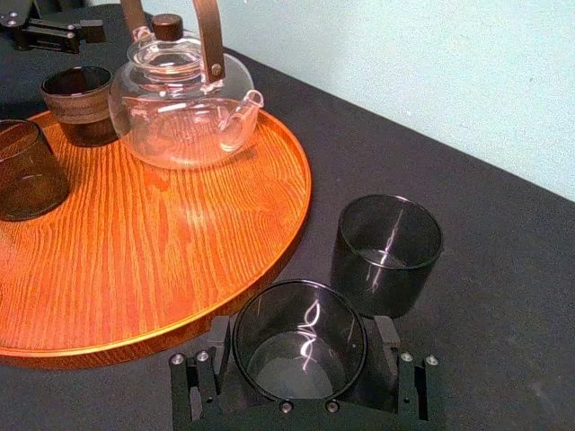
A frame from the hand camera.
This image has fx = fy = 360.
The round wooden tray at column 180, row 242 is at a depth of 28.7 cm.
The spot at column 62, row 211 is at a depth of 30.9 cm.
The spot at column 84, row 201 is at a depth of 31.8 cm.
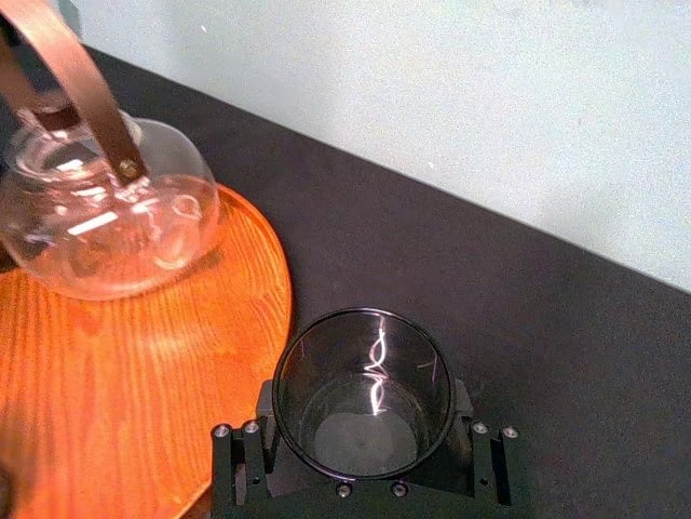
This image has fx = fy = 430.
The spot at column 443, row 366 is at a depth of 17.1 cm.
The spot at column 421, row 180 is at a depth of 39.1 cm.
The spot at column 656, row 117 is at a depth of 24.5 cm.
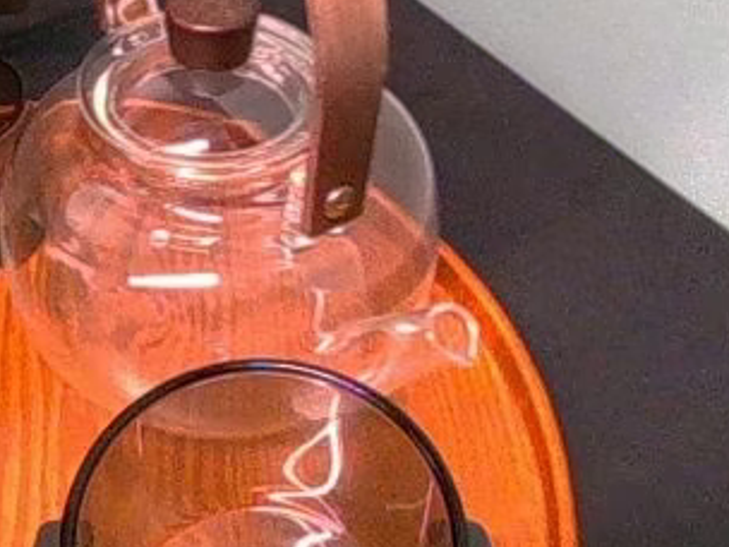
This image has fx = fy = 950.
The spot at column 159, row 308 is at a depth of 26.3 cm.
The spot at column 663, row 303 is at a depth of 37.4 cm.
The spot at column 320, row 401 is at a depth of 18.8 cm.
